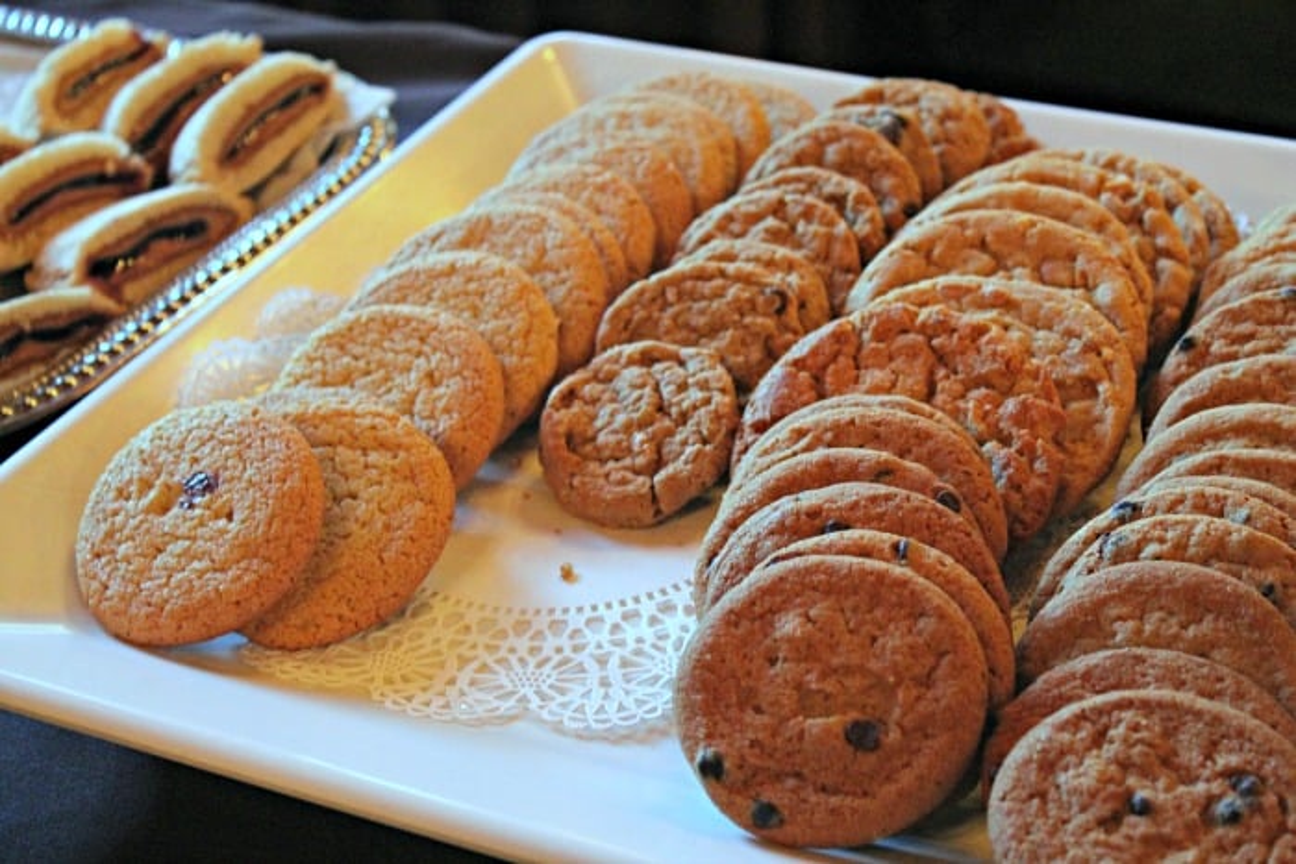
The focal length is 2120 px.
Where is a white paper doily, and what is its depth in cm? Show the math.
Position in the image: (497, 589)
Edge pixels: (186, 378), (667, 703)
Span in pixels = sqrt((667 - 186)^2 + (703 - 378)^2) = 581 px
True span: about 14.4 cm
Depth = focal length * true span / span in pixels = 2120 * 14.4 / 581 = 52.5 cm
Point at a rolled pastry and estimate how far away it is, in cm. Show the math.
Position in the image: (139, 241)
Edge pixels: (26, 282), (249, 202)
Span in pixels = sqrt((249 - 26)^2 + (282 - 202)^2) = 237 px
True span: about 7.4 cm
Depth = focal length * true span / span in pixels = 2120 * 7.4 / 237 = 66.2 cm
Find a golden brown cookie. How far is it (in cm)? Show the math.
Position in the image: (943, 382)
Edge pixels: (798, 345), (1058, 433)
Span in pixels = sqrt((1058 - 798)^2 + (433 - 345)^2) = 274 px
True span: about 6.7 cm
Depth = focal length * true span / span in pixels = 2120 * 6.7 / 274 = 51.8 cm
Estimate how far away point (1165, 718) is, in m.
0.420
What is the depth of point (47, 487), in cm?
54.8
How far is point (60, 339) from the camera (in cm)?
63.2
